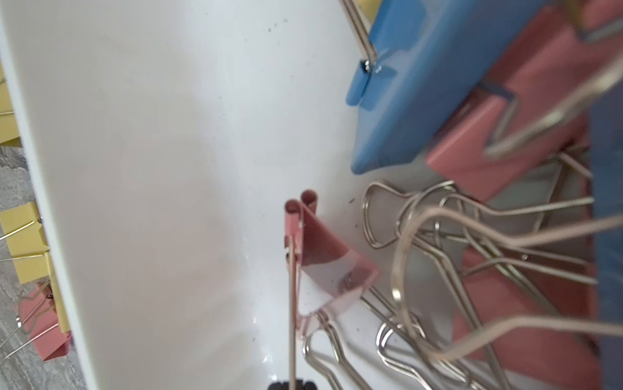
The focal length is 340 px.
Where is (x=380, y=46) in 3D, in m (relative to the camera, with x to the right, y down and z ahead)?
(0.016, -0.033, 0.082)

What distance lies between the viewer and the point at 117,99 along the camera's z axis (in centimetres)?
10.2

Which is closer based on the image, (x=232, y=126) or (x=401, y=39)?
(x=401, y=39)

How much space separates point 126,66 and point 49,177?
0.127 ft

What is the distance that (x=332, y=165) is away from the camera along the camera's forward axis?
0.369 ft

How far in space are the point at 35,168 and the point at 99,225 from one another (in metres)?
0.021

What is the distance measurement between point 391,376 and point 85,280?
0.331ft

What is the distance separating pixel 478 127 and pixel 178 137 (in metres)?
0.093

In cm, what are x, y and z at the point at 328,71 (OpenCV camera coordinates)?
(0.5, -3.6, 10.7)

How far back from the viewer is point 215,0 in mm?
124

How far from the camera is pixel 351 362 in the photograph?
123 millimetres

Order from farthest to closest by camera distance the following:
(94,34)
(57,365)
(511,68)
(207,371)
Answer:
1. (57,365)
2. (207,371)
3. (94,34)
4. (511,68)

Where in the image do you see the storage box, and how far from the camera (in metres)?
(155, 158), 0.110 metres

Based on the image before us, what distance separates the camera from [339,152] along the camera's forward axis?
0.111 metres

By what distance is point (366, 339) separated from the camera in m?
0.118

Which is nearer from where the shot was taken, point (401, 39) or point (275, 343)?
point (401, 39)

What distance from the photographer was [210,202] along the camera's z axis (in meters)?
0.125

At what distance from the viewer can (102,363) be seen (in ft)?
0.308

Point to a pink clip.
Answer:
(326, 263)
